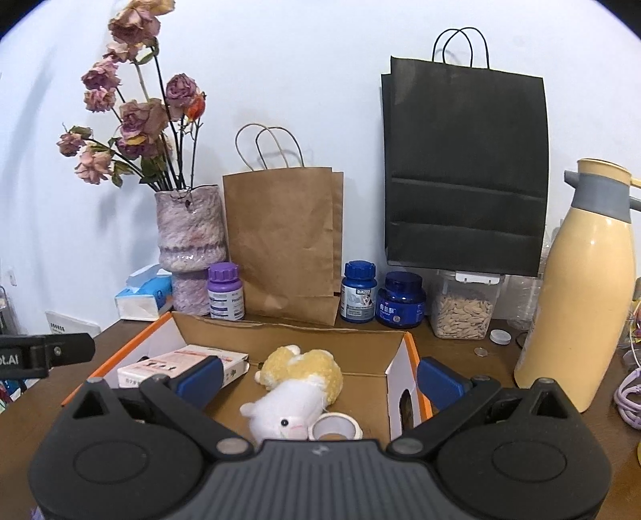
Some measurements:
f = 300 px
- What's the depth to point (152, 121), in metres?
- Approximately 0.333 m.
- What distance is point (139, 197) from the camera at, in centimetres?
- Approximately 59.3 cm.
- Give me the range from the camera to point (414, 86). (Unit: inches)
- Approximately 13.6 in.
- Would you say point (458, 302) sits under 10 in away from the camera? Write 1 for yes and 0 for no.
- 0
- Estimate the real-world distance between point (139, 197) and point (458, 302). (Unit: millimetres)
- Approximately 715 mm.
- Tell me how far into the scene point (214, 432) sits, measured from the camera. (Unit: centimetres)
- Approximately 6.0 cm.
